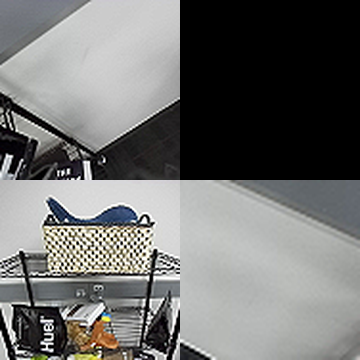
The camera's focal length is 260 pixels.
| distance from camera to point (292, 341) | 82.3 cm |
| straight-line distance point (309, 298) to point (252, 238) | 21.2 cm |
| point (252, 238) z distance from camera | 59.5 cm |
